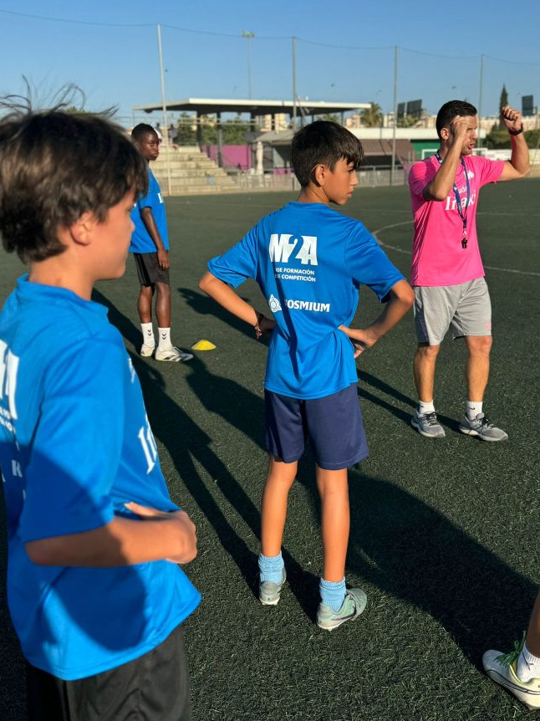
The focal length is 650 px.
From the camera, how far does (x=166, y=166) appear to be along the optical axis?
3820 centimetres

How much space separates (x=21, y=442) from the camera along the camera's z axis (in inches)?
48.9

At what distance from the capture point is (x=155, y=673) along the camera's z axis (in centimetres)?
142

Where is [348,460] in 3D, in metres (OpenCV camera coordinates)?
(0.32, 0.40, 2.64)

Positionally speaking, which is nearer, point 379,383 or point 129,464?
point 129,464

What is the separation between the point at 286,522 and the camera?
352 centimetres

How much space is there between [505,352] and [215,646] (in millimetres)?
4541

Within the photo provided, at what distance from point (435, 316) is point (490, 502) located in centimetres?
139

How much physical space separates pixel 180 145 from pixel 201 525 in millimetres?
46880

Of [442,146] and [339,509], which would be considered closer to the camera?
[339,509]

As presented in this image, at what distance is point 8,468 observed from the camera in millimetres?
1352

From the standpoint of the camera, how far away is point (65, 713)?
4.42 feet

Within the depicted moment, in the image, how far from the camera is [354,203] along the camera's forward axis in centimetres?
2492

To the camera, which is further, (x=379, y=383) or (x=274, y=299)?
(x=379, y=383)

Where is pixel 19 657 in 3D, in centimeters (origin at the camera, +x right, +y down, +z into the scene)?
(-98, 115, 258)

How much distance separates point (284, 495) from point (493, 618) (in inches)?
39.1

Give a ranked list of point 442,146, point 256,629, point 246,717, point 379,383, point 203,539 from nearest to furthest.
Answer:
point 246,717, point 256,629, point 203,539, point 442,146, point 379,383

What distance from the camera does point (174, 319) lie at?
818cm

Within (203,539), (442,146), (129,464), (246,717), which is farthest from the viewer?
(442,146)

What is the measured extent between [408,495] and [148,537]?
2.72 meters

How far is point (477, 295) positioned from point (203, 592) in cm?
277

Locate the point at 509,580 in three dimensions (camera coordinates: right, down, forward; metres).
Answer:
(1.08, 0.99, 2.94)

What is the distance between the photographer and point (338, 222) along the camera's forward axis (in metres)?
2.47
